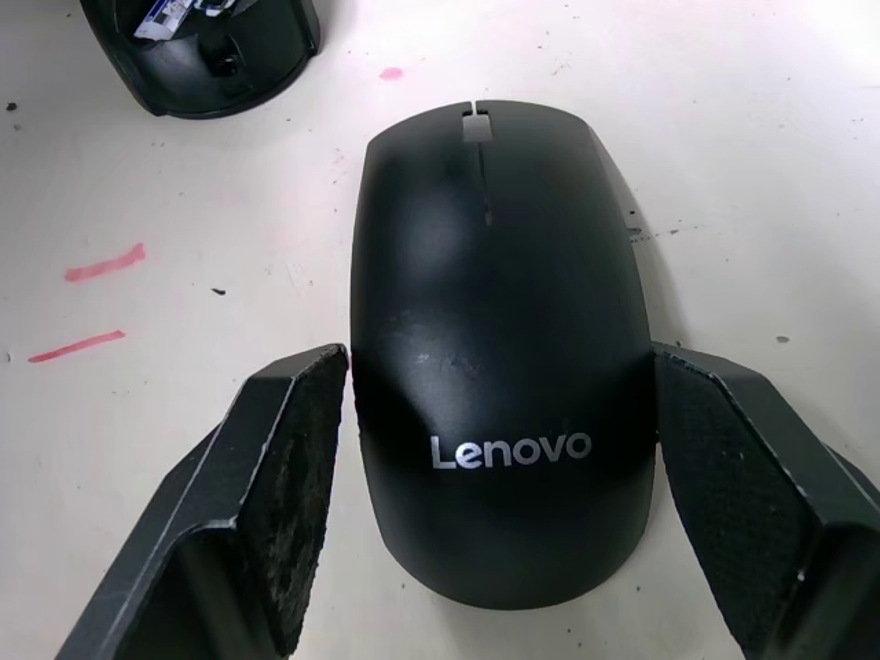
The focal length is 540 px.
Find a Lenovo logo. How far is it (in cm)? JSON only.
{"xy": [497, 454], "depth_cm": 8.8}
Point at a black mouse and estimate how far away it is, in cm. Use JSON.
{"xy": [502, 363], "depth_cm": 9.1}
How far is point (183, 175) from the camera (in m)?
0.15
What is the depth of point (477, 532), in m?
0.09
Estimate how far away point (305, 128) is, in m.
0.16
